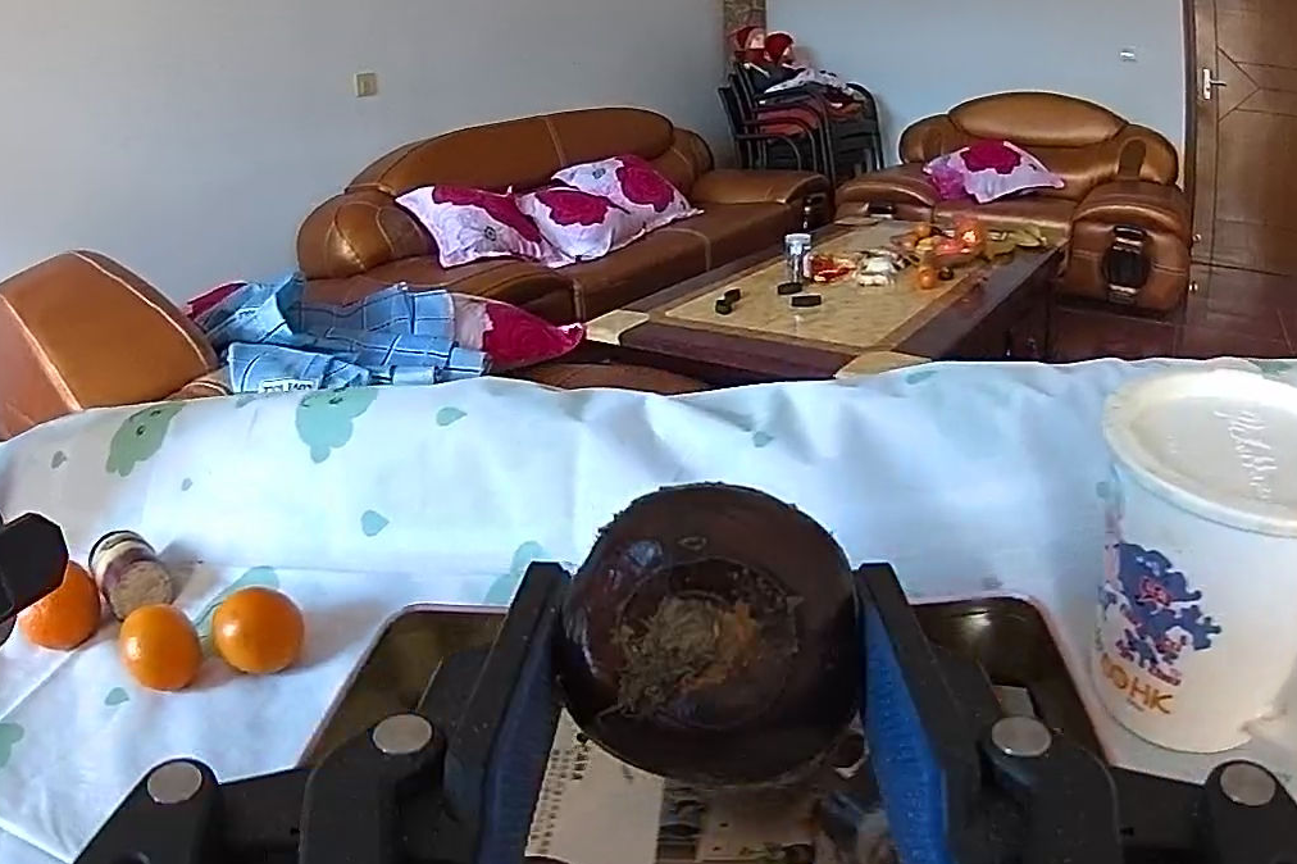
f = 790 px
If this image were projected onto a thin translucent screen, which side of the white mug at 1246,495 would the dark brown round fruit at 705,651 seem to be on, left or right, to someone standing behind the screen?

Right.

Suppose the arm on whichever side of the frame is closer handles the white mug at 1246,495. Is that the right-side arm?

Yes.

